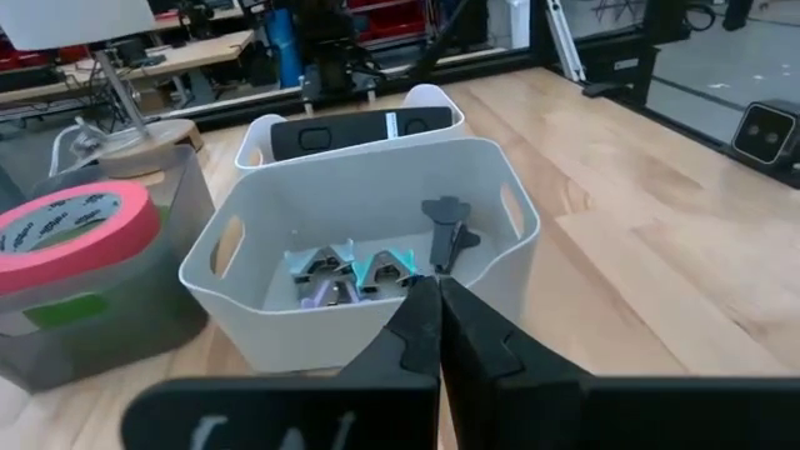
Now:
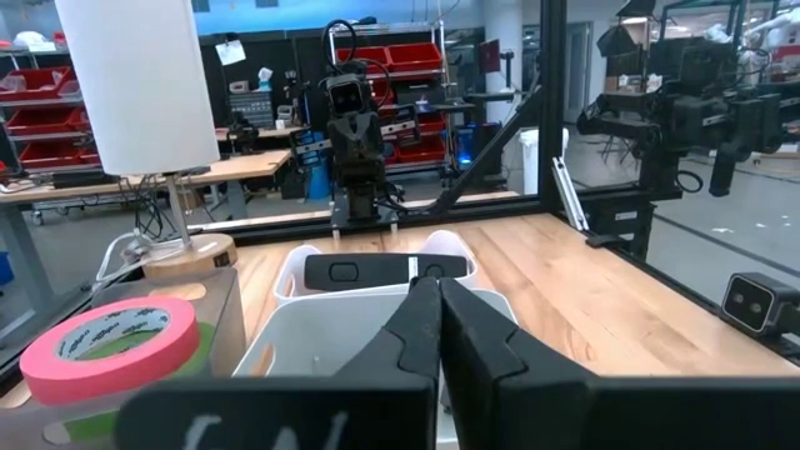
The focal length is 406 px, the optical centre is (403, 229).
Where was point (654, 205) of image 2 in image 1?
[657, 49]
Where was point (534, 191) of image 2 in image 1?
[524, 45]
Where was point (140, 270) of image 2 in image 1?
[95, 164]
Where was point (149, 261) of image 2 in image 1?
[103, 154]
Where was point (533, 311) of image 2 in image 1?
[526, 168]
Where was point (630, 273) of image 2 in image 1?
[631, 119]
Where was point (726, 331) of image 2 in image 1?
[735, 170]
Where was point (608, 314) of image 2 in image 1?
[607, 162]
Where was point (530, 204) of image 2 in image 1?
[520, 58]
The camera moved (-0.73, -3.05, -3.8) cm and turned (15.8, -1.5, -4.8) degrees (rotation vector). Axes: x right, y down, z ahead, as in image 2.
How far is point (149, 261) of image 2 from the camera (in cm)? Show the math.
Same point in image 1: (103, 154)
Lens distortion: small
Corrected for the turn = (103, 154) rotated by (-15.8, 1.5, 4.8) degrees = (127, 244)
Disparity in x = 127 − 149 = -22 px
Pixels from centre = 127 − 403 = -276 px
Depth = (focal length × move right − pixels from centre × move ahead) / disparity = (406 × (-0.73) − (-276) × (-3.8)) / (-22) = (-296.38 − 1048.8) / (-22) = -1345.18 / (-22) = 61.1 cm
